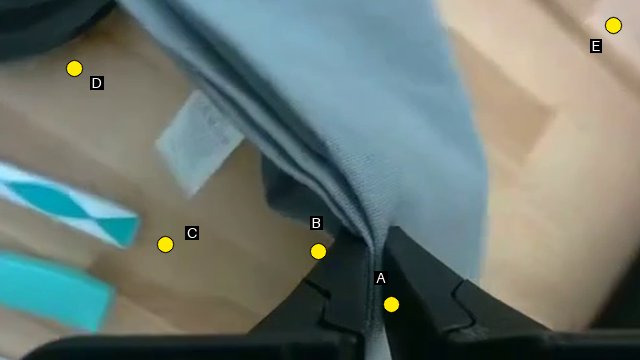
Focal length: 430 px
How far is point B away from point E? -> about 7.6 inches
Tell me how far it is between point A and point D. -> about 6.4 inches
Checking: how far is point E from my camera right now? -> about 8.5 inches
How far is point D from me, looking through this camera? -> about 7.0 inches
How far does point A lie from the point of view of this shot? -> about 3.5 inches
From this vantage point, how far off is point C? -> about 7.8 inches
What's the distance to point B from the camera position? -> about 8.0 inches
